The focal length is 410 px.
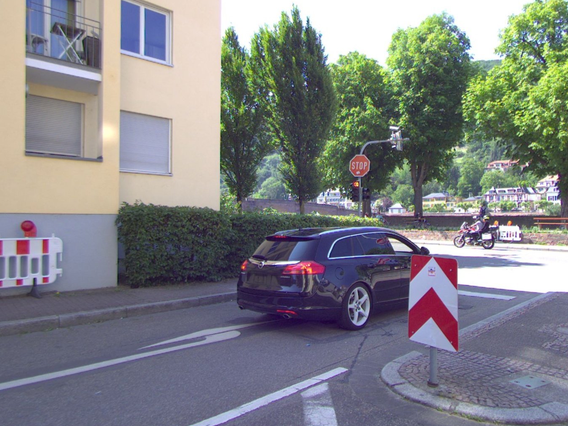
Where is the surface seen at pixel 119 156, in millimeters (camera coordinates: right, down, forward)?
(-4046, -1341, 10345)

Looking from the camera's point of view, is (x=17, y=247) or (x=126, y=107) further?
(x=126, y=107)

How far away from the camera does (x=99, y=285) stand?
863 centimetres

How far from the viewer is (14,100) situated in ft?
25.5

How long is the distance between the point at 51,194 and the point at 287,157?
11862 millimetres

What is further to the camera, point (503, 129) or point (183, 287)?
point (503, 129)

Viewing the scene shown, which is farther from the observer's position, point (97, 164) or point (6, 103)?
point (97, 164)

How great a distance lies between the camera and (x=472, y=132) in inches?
1134

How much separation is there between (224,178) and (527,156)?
74.0ft

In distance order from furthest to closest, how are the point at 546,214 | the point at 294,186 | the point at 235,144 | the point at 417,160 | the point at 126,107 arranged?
the point at 417,160 → the point at 546,214 → the point at 235,144 → the point at 294,186 → the point at 126,107

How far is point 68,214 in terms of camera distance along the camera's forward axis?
27.5 feet

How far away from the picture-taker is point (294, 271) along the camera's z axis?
5.51m

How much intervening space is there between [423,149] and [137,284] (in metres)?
29.8

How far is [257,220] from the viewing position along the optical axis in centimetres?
1074

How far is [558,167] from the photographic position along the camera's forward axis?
1020 inches

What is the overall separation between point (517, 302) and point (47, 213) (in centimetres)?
884

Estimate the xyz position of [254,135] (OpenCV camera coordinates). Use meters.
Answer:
(-1.53, -3.88, 21.63)

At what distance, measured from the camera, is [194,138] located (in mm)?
11613

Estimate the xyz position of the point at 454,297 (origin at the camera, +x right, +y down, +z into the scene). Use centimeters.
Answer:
(342, 163, 815)

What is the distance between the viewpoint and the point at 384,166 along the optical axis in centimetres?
3971

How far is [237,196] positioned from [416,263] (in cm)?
1938

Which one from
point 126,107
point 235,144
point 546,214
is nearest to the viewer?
point 126,107

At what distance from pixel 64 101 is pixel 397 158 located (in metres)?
32.8
